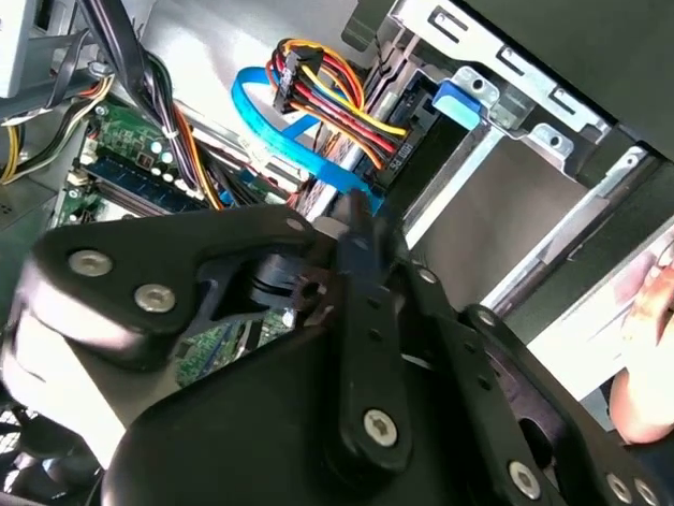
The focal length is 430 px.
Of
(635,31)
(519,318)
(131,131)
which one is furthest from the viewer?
(131,131)

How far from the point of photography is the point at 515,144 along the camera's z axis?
0.26 metres

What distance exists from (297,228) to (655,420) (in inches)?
19.16

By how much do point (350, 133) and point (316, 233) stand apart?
54mm

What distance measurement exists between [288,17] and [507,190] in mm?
176

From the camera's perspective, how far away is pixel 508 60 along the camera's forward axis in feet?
0.42

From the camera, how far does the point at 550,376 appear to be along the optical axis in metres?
0.11

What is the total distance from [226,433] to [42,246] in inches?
1.78

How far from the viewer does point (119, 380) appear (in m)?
0.07

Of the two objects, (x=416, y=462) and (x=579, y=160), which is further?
(x=579, y=160)

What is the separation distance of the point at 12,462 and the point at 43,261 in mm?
325

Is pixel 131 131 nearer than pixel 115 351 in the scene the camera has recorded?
No

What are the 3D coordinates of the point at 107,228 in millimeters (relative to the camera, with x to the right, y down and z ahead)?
(-45, -5, 83)

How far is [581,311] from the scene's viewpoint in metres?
0.39

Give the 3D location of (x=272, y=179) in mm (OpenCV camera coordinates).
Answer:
(-47, -52, 304)

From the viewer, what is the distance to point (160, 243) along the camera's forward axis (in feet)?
0.28

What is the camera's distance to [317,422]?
71 mm

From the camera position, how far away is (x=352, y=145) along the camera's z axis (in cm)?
17.2

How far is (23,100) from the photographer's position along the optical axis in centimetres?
20.7

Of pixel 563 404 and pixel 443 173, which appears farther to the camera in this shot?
pixel 443 173

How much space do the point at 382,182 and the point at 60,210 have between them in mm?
289

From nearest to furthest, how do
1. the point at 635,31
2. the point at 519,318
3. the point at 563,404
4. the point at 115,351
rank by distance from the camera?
the point at 115,351 < the point at 563,404 < the point at 635,31 < the point at 519,318

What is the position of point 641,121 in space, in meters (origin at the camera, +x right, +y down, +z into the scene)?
(0.096, -0.041, 0.132)
